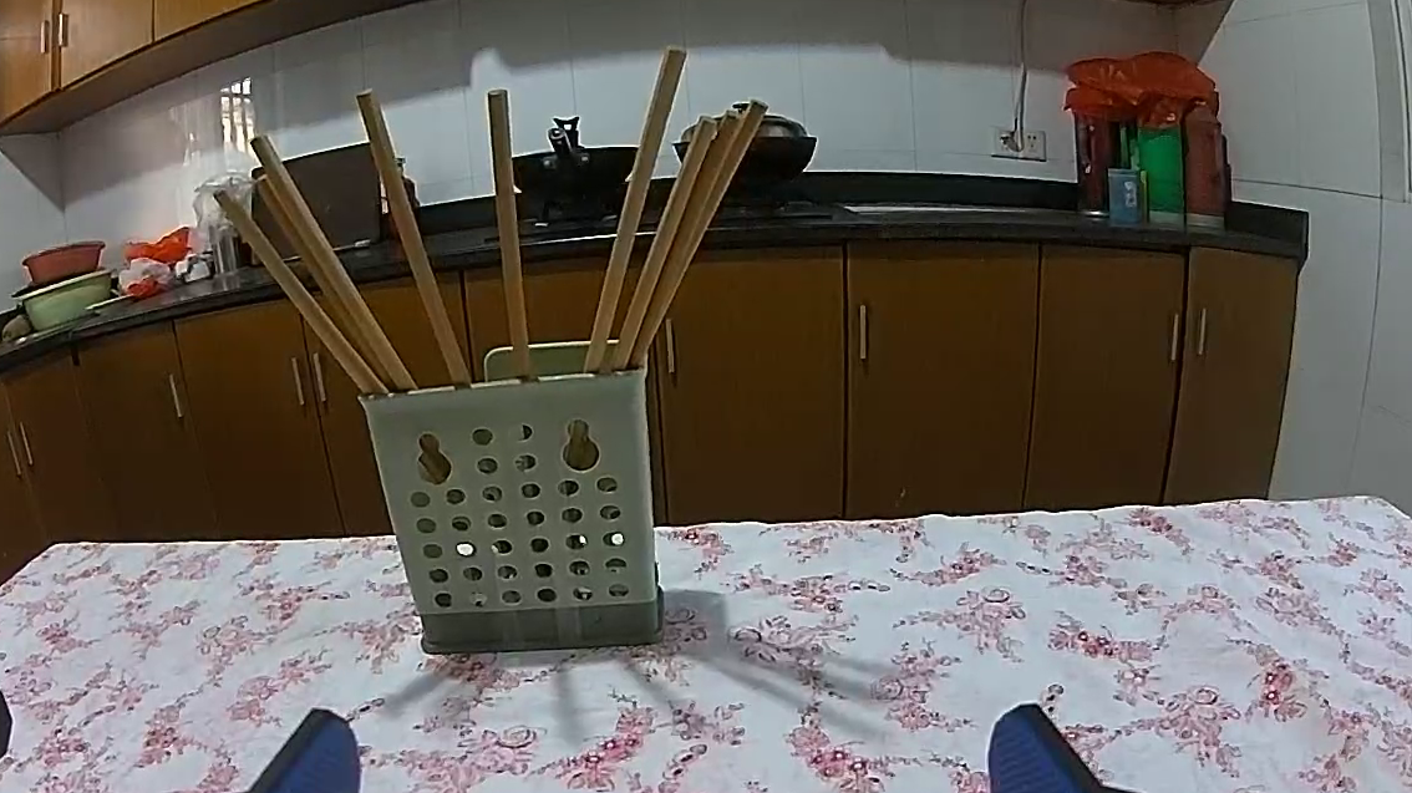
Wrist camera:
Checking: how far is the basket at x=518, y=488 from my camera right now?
352 mm
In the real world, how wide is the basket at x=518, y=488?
129 mm
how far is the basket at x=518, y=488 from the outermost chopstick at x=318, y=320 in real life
122 mm
